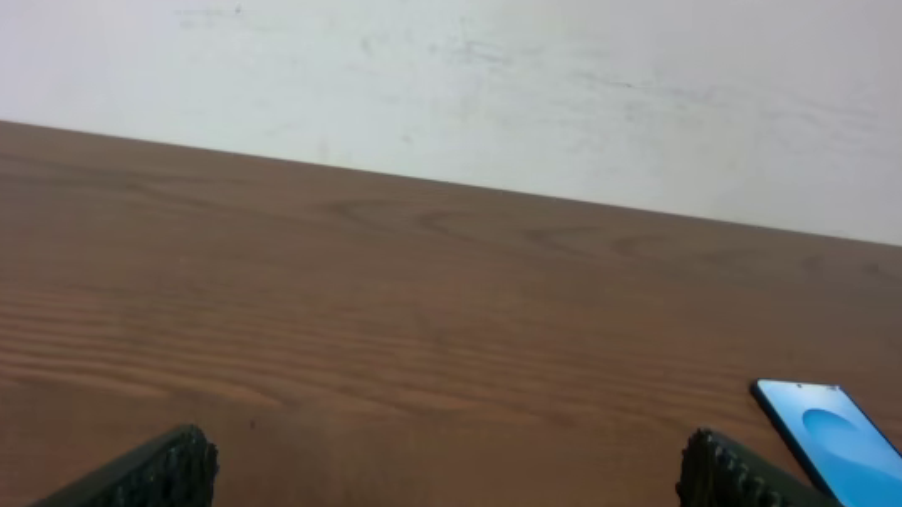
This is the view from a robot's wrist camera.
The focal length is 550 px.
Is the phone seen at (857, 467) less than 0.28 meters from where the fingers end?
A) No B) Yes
A
